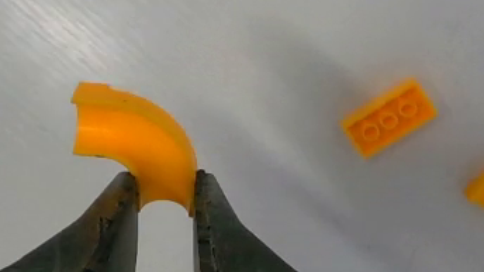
Operator: Packing a shelf left to right in the order shown in the photo, does the small orange block at (404, 109) go in after or before the curved orange lego at (123, 127)?
Robot: after
Operator: If a divider is placed between the small orange block at (404, 109) and the curved orange lego at (123, 127), on which side of it in the image does the curved orange lego at (123, 127) end up, right or left?
Robot: left
Operator: First claim: the curved orange lego at (123, 127) is closer to the camera than the small orange block at (404, 109). Second claim: the small orange block at (404, 109) is closer to the camera than the curved orange lego at (123, 127). Which should be rejected, the second claim or the first claim?
Robot: the second claim
